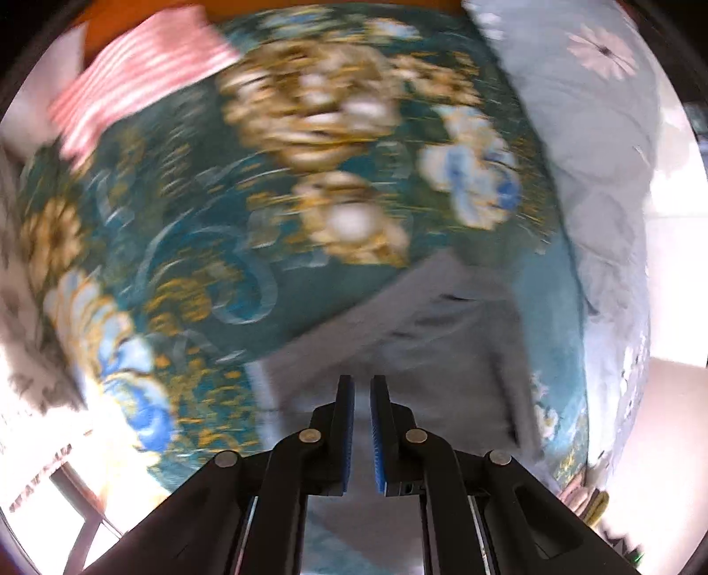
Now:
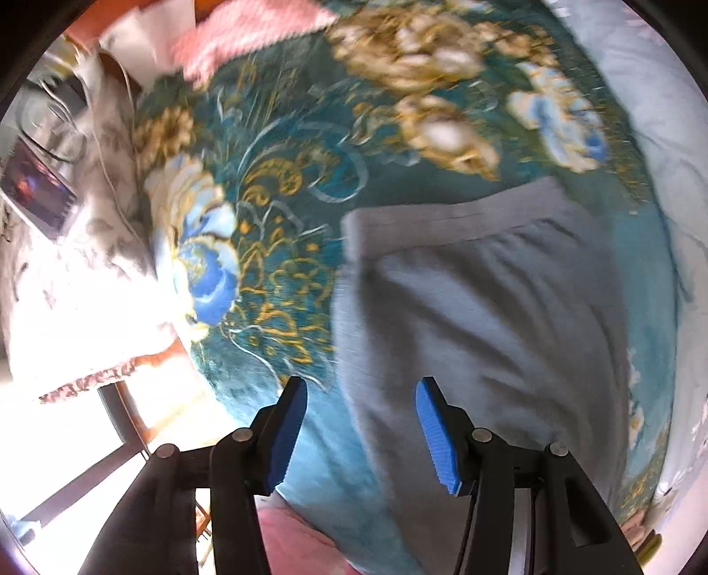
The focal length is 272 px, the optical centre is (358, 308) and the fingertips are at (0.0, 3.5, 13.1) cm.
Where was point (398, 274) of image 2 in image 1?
[307, 406]
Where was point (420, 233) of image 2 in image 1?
[322, 359]
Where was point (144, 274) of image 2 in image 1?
[77, 411]
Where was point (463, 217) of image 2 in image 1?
[363, 322]
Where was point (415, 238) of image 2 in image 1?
[318, 366]
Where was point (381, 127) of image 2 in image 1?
[282, 221]
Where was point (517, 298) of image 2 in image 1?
[420, 381]
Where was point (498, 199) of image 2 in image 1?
[397, 289]
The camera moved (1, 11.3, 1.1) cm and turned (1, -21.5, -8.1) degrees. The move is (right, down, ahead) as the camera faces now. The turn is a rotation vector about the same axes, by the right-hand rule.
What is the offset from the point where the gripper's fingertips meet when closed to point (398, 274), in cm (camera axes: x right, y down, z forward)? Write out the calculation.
In image 1: (307, 406)
Lens distortion: small
Corrected for the turn = (307, 406) rotated by (-1, 21.5, 8.1) degrees = (396, 410)
Shift in y = 410 - 274 = 136 px
Pixels from centre = 410 - 308 = 102 px
Depth = (focal length × move down - pixels from centre × move ahead) / shift = (272 × 11.3 - 102 × 1.1) / 136 = (3073.6 - 112.2) / 136 = 2961.4 / 136 = 21.8 cm
Right of the camera = (x - centre x) × depth / focal length = (398 - 358) × 21.8 / 272 = 3.2 cm
Down from the camera = (y - centre y) × depth / focal length = (274 - 308) × 21.8 / 272 = -2.7 cm
From the fingertips = (right, down, depth) - fingertips = (3.2, -2.7, 21.8) - (0.0, 3.5, 13.1) = (3.2, -6.2, 8.7) cm
Between the fingers? no
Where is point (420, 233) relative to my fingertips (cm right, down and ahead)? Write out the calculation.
In image 1: (322, 359)
Lens distortion: small
Corrected for the turn = (322, 359) rotated by (-1, 21.5, 8.1) degrees = (418, 367)
Shift in y = 367 - 233 = 134 px
Pixels from centre = 367 - 308 = 59 px
Depth = (focal length × move down - pixels from centre × move ahead) / shift = (272 × 11.3 - 59 × 1.1) / 134 = (3073.6 - 64.9) / 134 = 3008.7 / 134 = 22.5 cm
Right of the camera ≈ 5.4 cm
Down from the camera ≈ -6.5 cm
From the fingertips = (right, down, depth) - fingertips = (5.4, -6.5, 22.5) - (0.0, 3.5, 13.1) = (5.4, -10.0, 9.4) cm
Between the fingers? no
